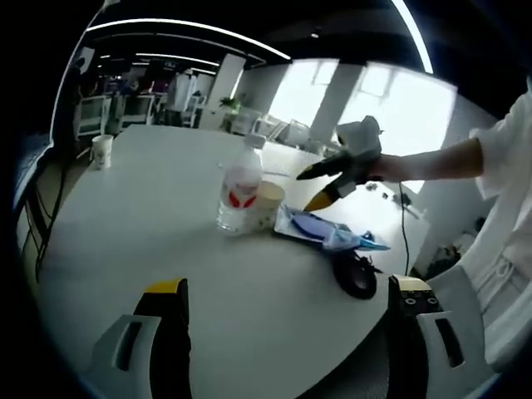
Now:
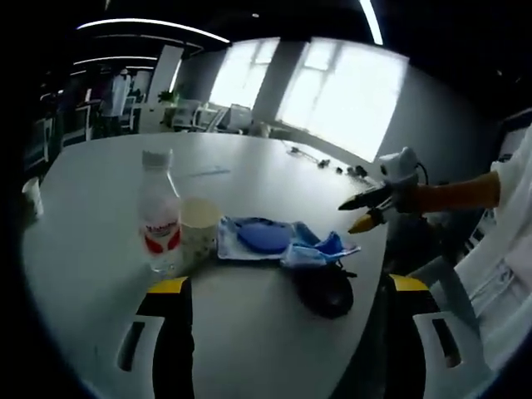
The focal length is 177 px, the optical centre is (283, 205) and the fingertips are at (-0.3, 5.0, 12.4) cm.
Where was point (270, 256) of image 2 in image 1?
[315, 240]
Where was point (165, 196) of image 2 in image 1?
[258, 167]
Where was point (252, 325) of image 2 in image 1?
[291, 284]
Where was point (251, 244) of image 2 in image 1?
[301, 228]
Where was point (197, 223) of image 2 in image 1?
[268, 197]
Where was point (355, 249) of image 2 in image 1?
[383, 245]
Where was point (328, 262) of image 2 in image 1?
[360, 248]
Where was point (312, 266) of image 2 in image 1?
[346, 247]
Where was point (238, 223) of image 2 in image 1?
[293, 212]
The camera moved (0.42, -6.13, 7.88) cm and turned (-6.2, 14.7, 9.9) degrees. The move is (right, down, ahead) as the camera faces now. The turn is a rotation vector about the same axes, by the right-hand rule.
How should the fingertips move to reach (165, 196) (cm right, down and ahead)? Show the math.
In image 1: (258, 167)
Lens distortion: significant, but it mostly cancels in the depth
With the camera's turn undone = (258, 167) rotated by (6.2, -14.7, -9.9) degrees = (199, 152)
Shift in y = 152 - 196 = -44 px
Pixels from centre = 152 - 205 = -53 px
Depth = (focal length * move down - pixels from centre * move ahead) / shift = (177 * (-6.13) - (-53) * 7.88) / (-44) = (-1085.01 - (-417.64)) / (-44) = -667.37 / (-44) = 15.2 cm
Right of the camera: about -12.0 cm
Down from the camera: about -0.9 cm
Offset = (right, down, depth) - fingertips = (-12.0, -0.9, 15.2) - (-0.3, 5.0, 12.4) = (-11.7, -5.9, 2.8) cm
If I closed now, would that point be between the fingertips? no
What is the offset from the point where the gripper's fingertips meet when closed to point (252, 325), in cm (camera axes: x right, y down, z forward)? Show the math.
In image 1: (291, 284)
Lens distortion: too large to triangulate
Depth: about 19.2 cm
Right of the camera: about -4.1 cm
Down from the camera: about 15.9 cm
Offset = (right, down, depth) - fingertips = (-4.1, 15.9, 19.2) - (-0.3, 5.0, 12.4) = (-3.8, 10.9, 6.8) cm
If I closed now, would that point be between the fingertips? no
